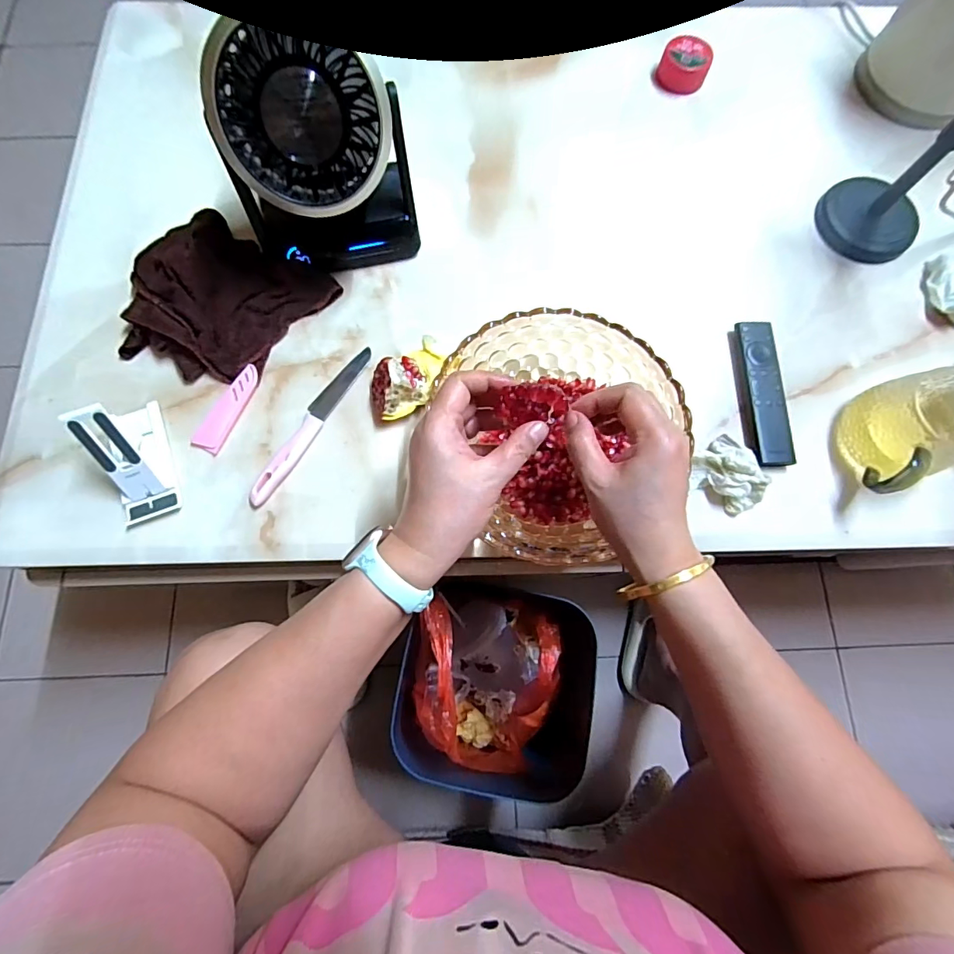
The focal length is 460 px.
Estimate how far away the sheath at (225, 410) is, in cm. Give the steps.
Opposite edges: (253, 364), (202, 450)
Physical size parallel to the image plane ≈ 10.1 cm
Size in the image = √((253 − 202)² + (450 − 364)²) = 100 px
Distance from the camera = focal length × physical size ÷ size in the image = 460 × 10.1 ÷ 100 = 46.5 cm
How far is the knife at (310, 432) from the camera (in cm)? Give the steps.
Opposite edges: (367, 347), (252, 508)
Physical size parallel to the image plane ≈ 20.1 cm
Size in the image = √((367 − 252)² + (508 − 347)²) = 198 px
Distance from the camera = focal length × physical size ÷ size in the image = 460 × 20.1 ÷ 198 = 46.7 cm
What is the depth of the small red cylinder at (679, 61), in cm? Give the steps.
Opposite edges: (698, 37), (671, 94)
Physical size parallel to the image plane ≈ 8.0 cm
Size in the image = √((698 − 671)² + (94 − 37)²) = 63 px
Distance from the camera = focal length × physical size ÷ size in the image = 460 × 8.0 ÷ 63 = 58.4 cm
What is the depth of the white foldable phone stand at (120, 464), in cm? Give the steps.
Opposite edges: (98, 404), (136, 525)
Physical size parallel to the image plane ≈ 11.6 cm
Size in the image = √((136 − 98)² + (525 − 404)²) = 127 px
Distance from the camera = focal length × physical size ÷ size in the image = 460 × 11.6 ÷ 127 = 42.0 cm
